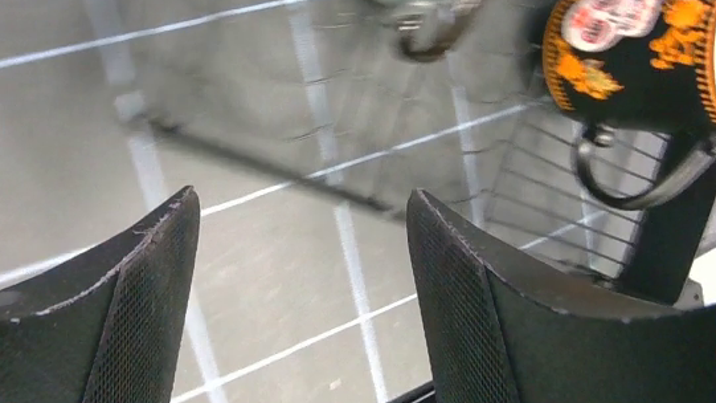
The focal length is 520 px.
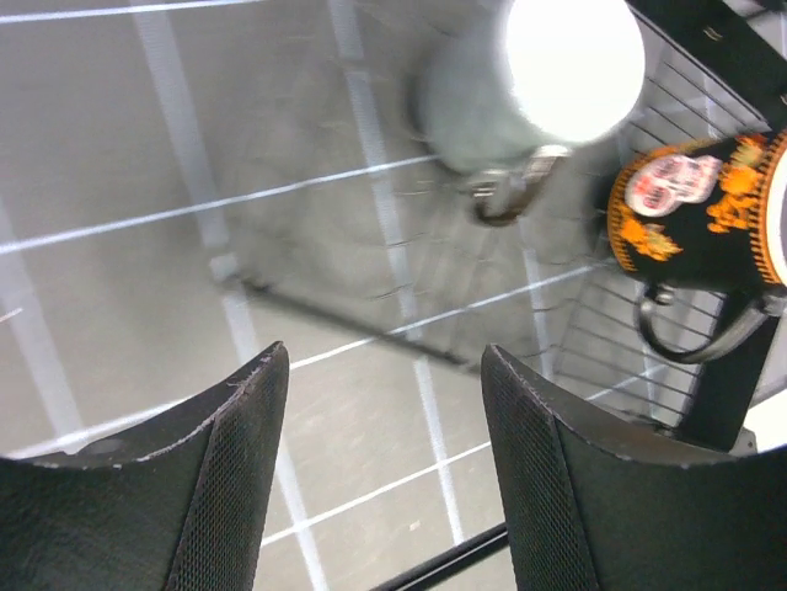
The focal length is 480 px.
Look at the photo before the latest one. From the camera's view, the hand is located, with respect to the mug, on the left.
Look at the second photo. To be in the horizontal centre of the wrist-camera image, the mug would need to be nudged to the left.
